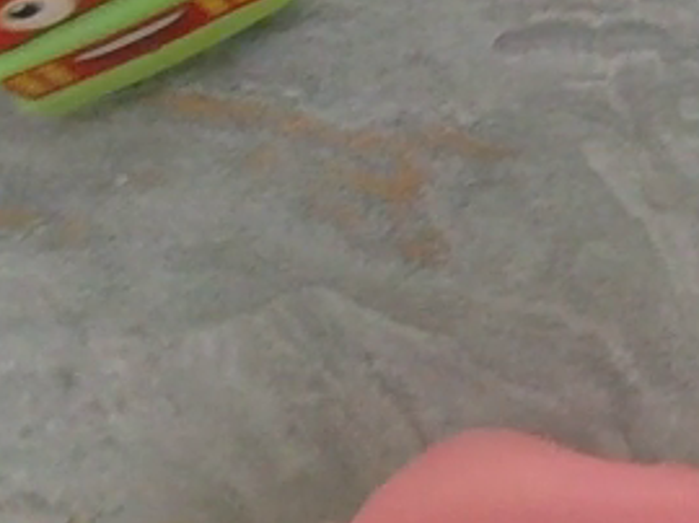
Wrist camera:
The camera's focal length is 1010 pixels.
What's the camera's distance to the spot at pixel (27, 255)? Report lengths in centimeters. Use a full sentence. Along the camera's viewing axis, the spot at pixel (27, 255) is 11 centimeters out.
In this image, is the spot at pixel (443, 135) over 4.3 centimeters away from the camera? Yes
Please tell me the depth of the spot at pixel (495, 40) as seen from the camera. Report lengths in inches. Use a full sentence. The range from the camera to the spot at pixel (495, 40) is 4 inches.
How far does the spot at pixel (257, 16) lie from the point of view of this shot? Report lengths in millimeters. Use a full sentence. The depth of the spot at pixel (257, 16) is 101 millimeters.
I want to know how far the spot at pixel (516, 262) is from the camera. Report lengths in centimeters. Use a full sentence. Measured from the camera, the spot at pixel (516, 262) is 10 centimeters away.
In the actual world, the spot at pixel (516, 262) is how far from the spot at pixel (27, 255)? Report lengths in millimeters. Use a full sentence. The Euclidean distance from the spot at pixel (516, 262) to the spot at pixel (27, 255) measures 52 millimeters.
